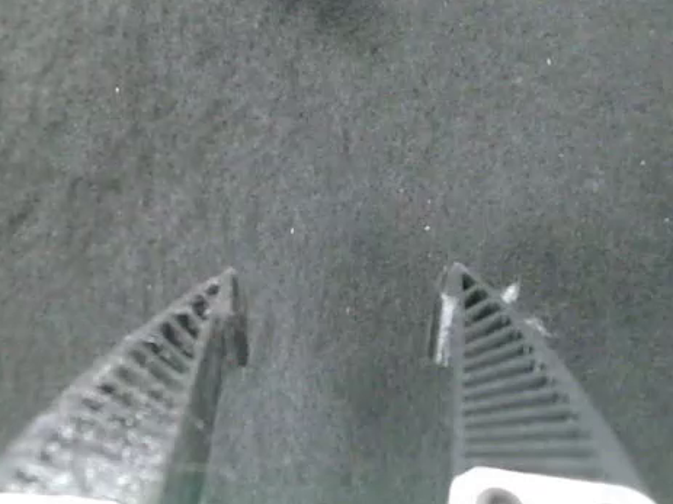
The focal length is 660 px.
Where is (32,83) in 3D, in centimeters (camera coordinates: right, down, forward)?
(-8.0, -4.4, 16.8)

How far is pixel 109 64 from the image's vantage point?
167 mm

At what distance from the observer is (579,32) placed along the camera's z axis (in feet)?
0.534

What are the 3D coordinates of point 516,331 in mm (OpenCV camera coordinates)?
(29, 13, 110)

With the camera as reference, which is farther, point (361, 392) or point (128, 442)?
point (361, 392)

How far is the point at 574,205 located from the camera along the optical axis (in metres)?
0.156

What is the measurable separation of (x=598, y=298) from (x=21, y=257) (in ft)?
0.449

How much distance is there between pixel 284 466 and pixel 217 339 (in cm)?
5.0

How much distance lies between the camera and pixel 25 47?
0.556 feet

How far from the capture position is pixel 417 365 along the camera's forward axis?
0.152 meters

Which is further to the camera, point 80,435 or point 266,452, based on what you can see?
point 266,452

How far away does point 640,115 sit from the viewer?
0.159 m

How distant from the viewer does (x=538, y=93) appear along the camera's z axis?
161 mm

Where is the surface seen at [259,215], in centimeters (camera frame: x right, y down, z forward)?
(-1.9, -0.9, 15.9)

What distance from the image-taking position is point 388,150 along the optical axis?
0.160m

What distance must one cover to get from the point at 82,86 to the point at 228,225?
5.5 cm

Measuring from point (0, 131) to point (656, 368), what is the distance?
167 mm

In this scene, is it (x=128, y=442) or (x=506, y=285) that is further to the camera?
(x=506, y=285)

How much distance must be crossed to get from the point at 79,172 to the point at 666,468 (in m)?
0.151

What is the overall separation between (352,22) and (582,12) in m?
0.057

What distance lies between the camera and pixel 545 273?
154mm
